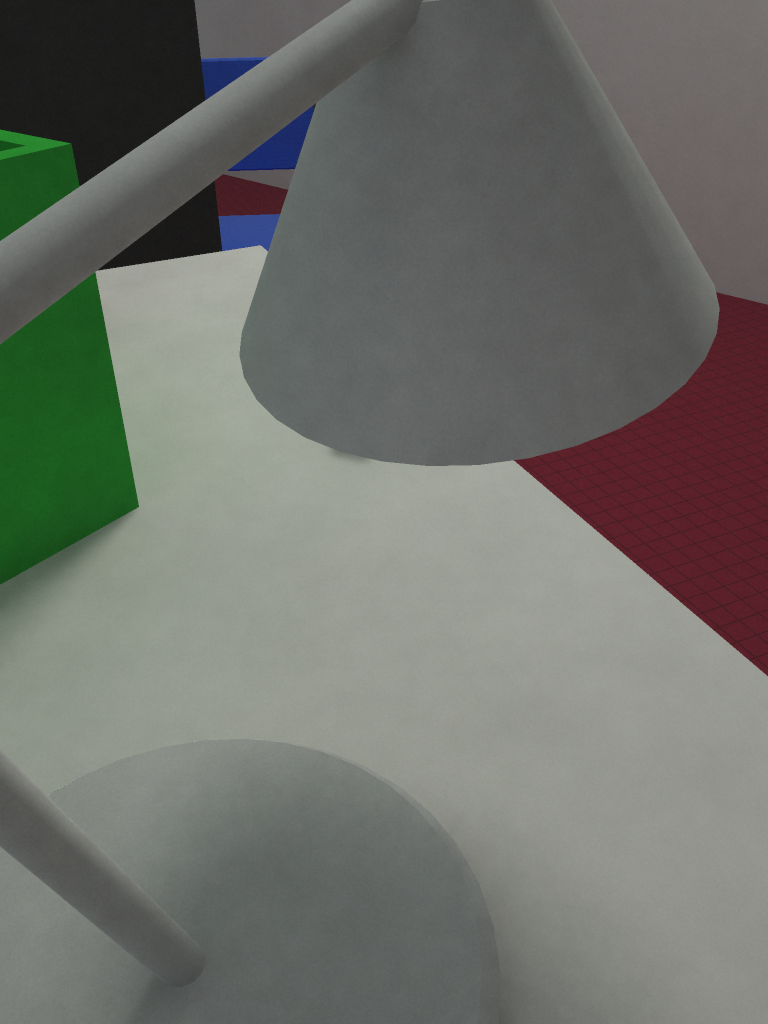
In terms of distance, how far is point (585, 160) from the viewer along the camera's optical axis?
0.734 feet

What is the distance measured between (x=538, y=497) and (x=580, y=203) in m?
0.259

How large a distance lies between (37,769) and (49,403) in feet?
0.519

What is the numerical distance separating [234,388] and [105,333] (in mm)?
163

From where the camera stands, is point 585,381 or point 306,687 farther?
point 306,687

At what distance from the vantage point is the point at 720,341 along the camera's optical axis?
2.985 m

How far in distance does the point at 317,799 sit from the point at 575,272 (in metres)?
0.173

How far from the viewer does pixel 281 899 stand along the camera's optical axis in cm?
26.7

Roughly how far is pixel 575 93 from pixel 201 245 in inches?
31.43

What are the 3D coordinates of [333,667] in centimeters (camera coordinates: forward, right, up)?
(37.2, -2.0, -6.0)

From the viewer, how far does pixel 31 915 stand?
26.4cm

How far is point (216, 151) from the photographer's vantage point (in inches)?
6.67

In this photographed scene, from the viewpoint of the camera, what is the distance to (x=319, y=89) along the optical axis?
0.188 metres

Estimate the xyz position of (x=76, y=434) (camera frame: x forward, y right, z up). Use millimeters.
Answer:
(427, -136, 34)

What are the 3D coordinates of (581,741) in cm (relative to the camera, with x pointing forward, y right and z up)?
(33.8, 6.9, -8.0)

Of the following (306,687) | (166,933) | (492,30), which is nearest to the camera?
(492,30)

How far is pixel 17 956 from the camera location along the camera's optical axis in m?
0.254

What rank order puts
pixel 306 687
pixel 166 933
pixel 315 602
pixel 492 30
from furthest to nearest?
pixel 315 602 > pixel 306 687 > pixel 166 933 > pixel 492 30

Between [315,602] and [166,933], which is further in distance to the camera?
[315,602]

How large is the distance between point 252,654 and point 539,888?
14.5 centimetres

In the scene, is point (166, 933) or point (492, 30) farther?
point (166, 933)

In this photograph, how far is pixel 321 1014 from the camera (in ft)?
0.785

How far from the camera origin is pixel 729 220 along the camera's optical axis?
126.21 inches
